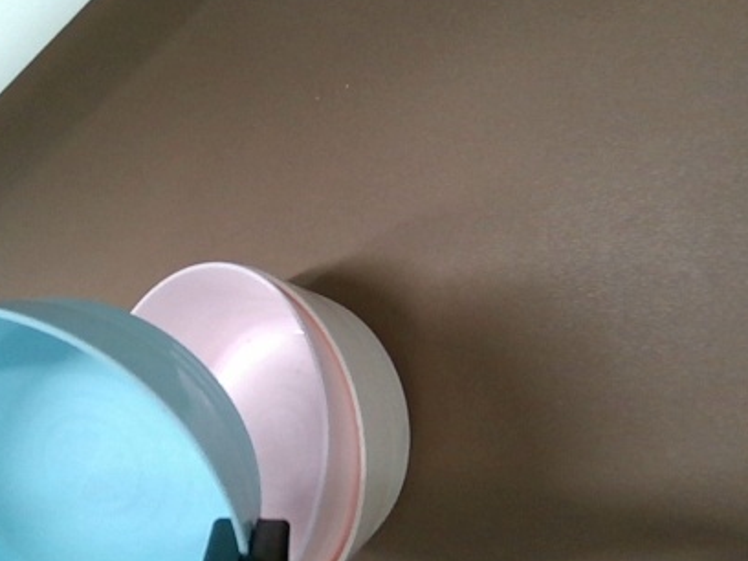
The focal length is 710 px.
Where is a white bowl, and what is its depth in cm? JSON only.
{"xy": [376, 415], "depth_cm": 22.4}
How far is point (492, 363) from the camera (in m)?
0.23
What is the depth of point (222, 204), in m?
0.31
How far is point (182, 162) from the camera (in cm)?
32.6
